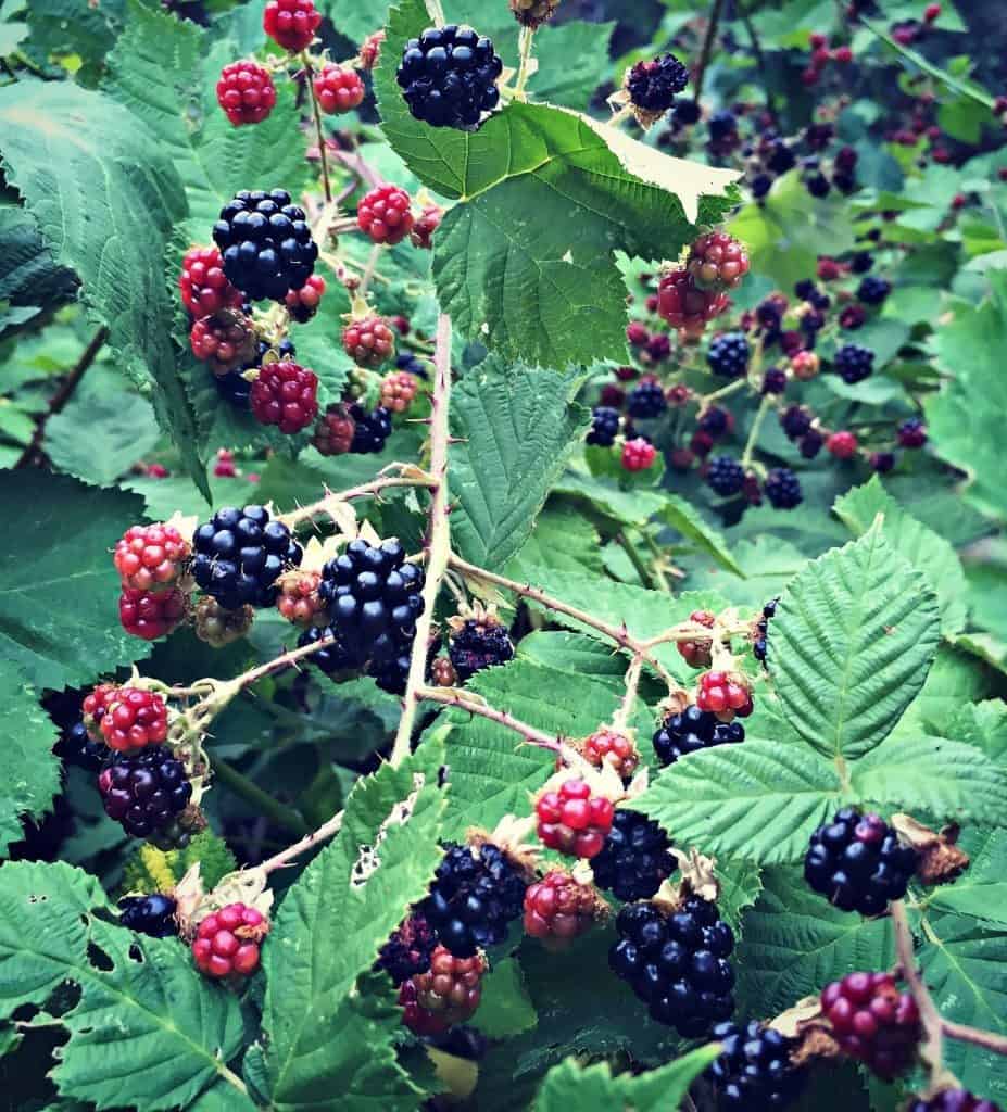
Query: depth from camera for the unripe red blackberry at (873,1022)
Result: 0.246 m.
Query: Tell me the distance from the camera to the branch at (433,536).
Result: 0.332 m.
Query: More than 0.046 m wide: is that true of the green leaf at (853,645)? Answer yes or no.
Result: No.
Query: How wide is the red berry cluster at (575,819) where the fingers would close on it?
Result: 0.013 m.
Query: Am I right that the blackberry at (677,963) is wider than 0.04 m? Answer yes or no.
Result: No.
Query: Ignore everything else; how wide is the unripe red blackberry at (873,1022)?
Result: 0.017 m.
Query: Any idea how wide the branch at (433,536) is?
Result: 0.004 m.
